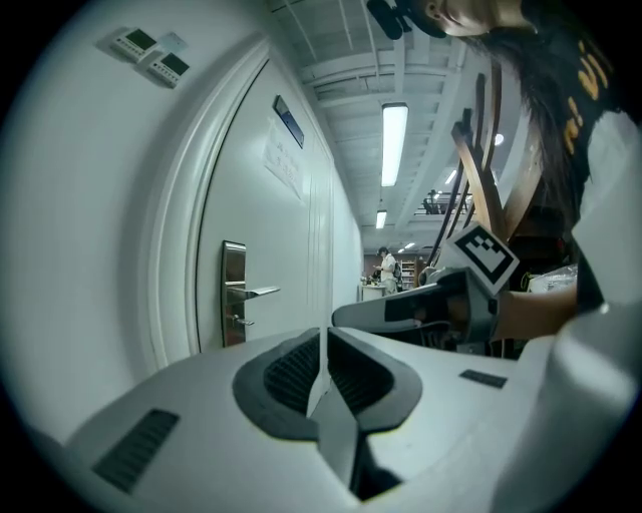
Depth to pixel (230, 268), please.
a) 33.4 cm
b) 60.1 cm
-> a
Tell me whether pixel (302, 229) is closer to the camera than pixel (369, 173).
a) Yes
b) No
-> a
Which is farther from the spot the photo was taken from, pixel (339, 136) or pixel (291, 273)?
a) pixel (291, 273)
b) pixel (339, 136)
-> b
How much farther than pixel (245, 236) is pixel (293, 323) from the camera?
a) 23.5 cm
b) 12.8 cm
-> a
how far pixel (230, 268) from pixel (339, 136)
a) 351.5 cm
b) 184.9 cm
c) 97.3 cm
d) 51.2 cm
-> b
